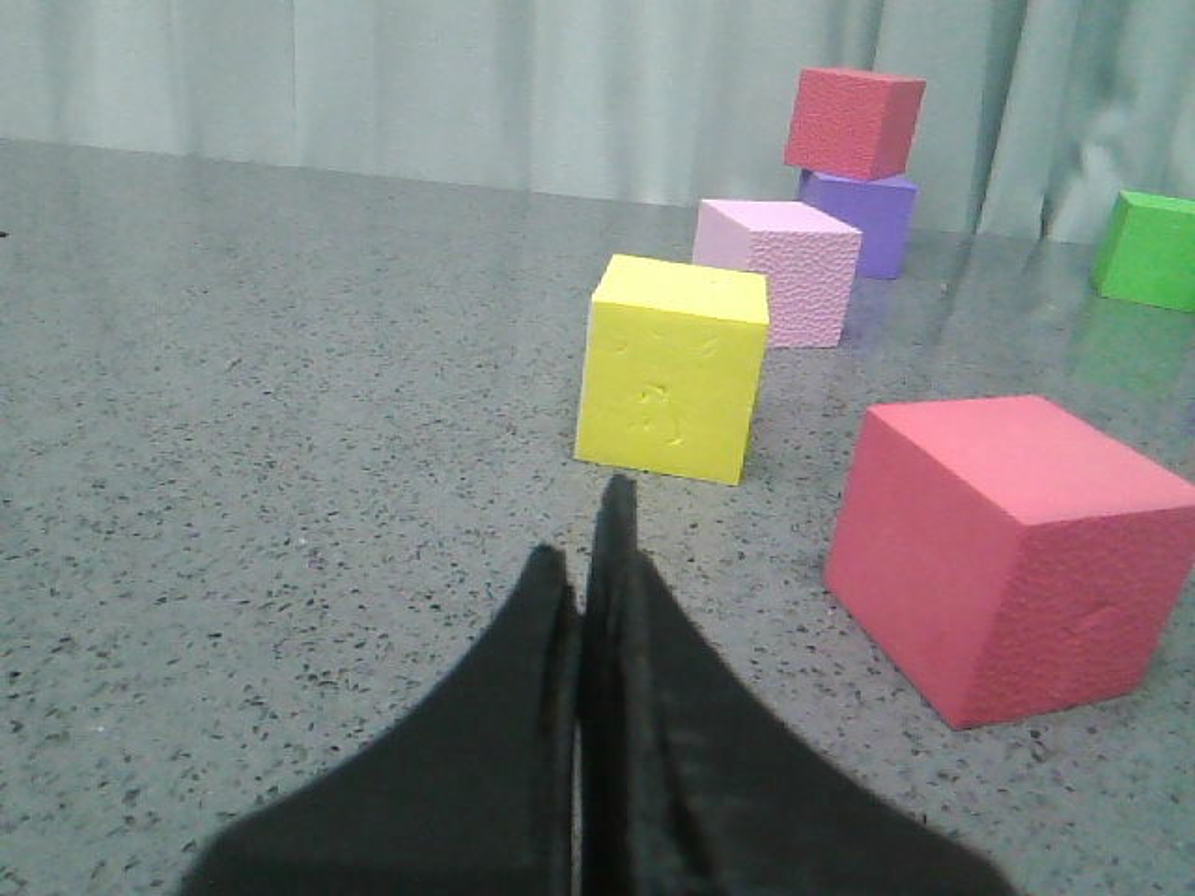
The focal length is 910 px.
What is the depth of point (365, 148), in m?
0.718
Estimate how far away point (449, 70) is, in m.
0.695
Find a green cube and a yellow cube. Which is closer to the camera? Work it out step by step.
Green cube: at (1149, 247), depth ≈ 58.7 cm
Yellow cube: at (673, 366), depth ≈ 30.9 cm
Depths: 30.9 < 58.7
Closer: yellow cube
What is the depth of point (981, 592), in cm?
21.2
